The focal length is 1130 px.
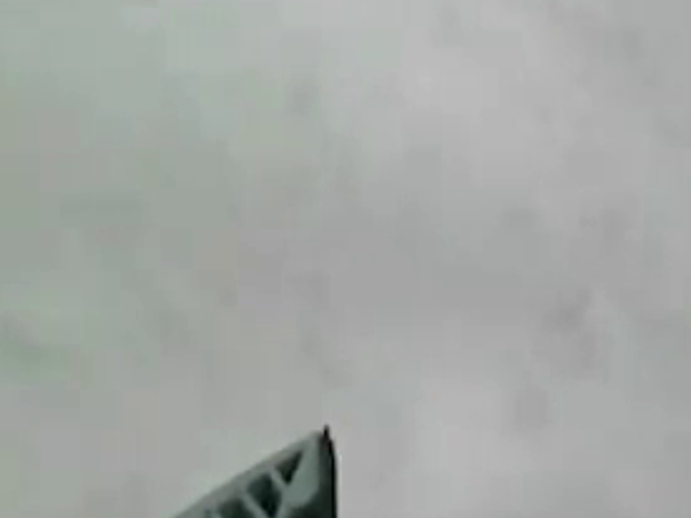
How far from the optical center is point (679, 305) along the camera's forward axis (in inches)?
6.06

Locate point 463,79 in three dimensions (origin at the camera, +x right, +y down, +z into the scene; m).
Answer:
(0.016, -0.025, 0.157)

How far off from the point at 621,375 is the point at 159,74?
3.05 inches

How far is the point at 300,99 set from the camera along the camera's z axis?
0.526 ft

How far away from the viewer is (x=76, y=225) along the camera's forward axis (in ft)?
0.540

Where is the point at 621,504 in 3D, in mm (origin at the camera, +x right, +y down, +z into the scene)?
(38, 34, 155)

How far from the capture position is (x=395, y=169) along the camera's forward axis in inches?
6.25

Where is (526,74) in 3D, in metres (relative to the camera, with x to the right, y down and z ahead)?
(0.025, -0.026, 0.156)

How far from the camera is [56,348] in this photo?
16.5cm

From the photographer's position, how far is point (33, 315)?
0.543 ft

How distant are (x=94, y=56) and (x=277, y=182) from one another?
0.104 ft

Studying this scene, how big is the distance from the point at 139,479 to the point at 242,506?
5.6cm

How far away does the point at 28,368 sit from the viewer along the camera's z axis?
0.544 ft

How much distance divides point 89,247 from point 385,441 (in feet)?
0.166

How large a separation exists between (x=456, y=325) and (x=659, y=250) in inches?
1.18

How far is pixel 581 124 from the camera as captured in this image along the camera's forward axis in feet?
0.510

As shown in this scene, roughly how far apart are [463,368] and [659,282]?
0.097 ft

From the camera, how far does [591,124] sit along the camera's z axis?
155 millimetres
